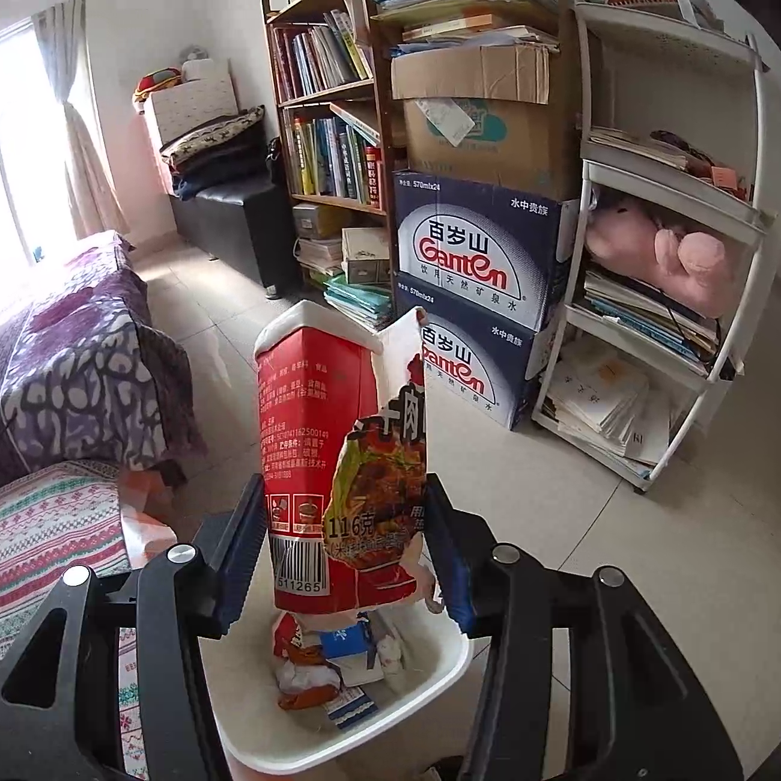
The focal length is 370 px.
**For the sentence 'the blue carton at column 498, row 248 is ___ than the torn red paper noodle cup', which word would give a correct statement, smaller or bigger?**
bigger

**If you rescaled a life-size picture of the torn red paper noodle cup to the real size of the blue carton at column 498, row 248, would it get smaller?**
no

